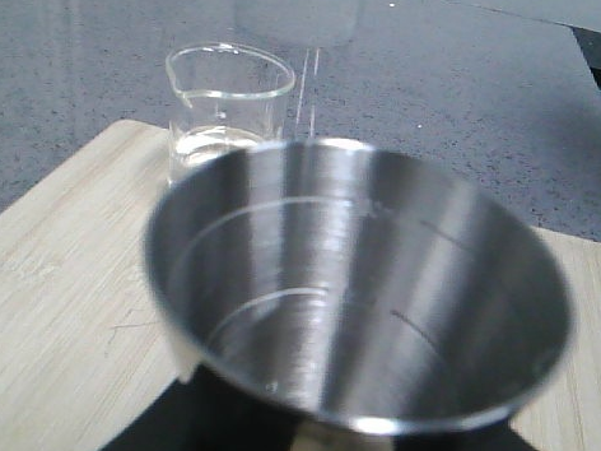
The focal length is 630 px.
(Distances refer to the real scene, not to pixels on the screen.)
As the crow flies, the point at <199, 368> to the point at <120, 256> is 0.164 m.
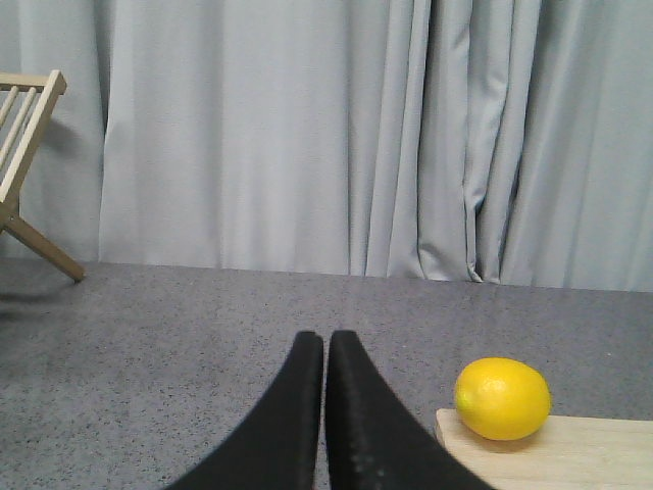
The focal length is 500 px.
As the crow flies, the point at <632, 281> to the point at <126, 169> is 0.783 m.
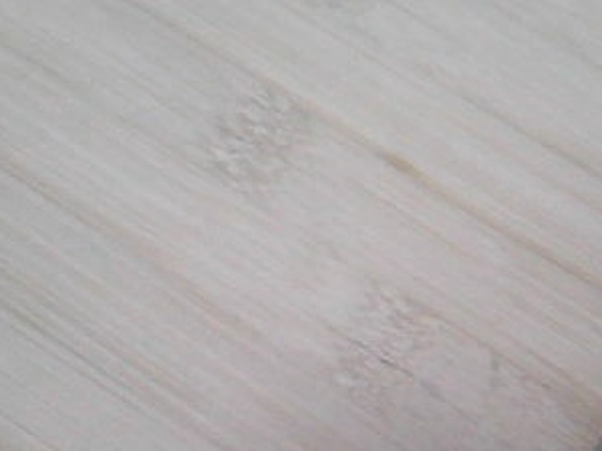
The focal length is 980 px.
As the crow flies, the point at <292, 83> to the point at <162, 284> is 0.045 m.
